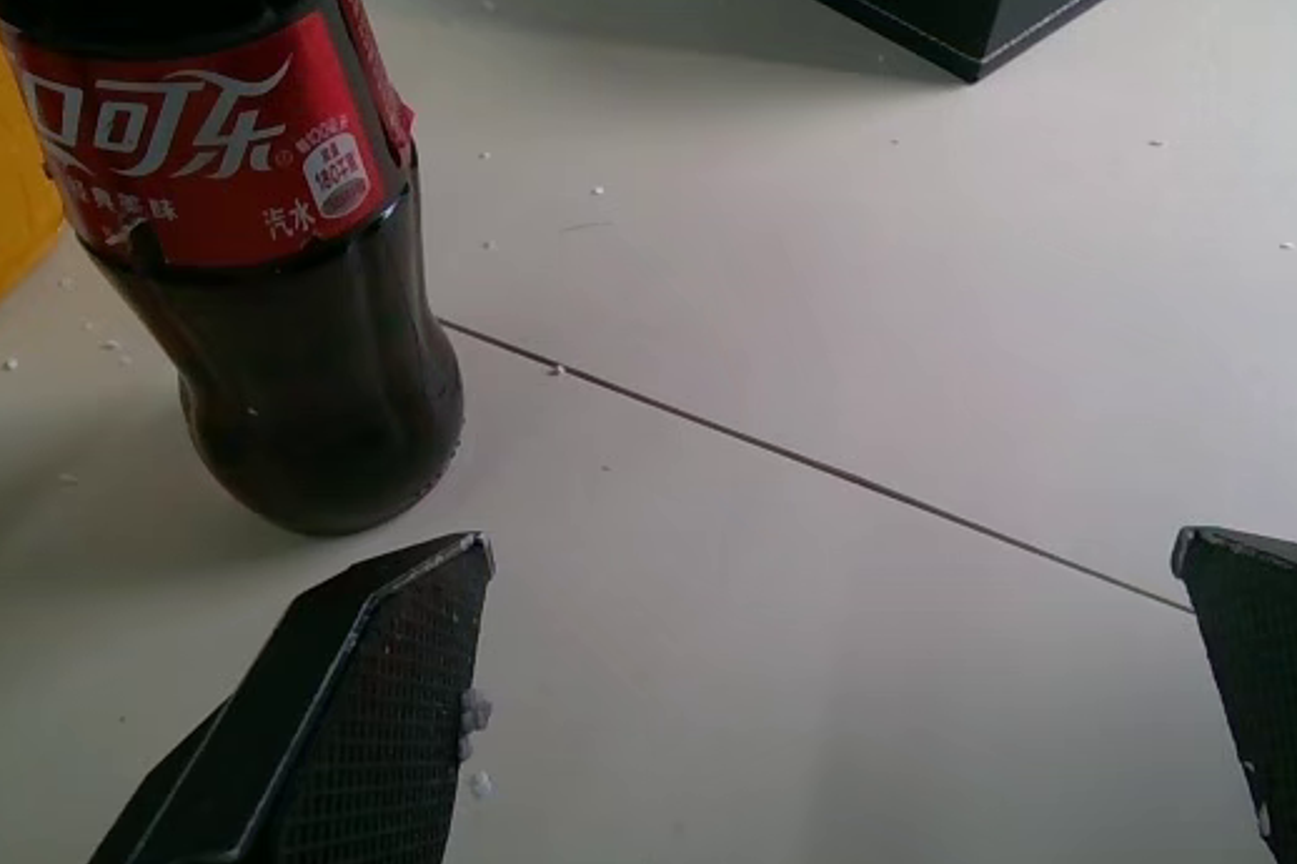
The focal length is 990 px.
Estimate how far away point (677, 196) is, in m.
0.293
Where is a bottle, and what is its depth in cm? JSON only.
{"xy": [216, 111], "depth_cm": 14.1}
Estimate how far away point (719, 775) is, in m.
0.195
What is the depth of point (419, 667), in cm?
8.1
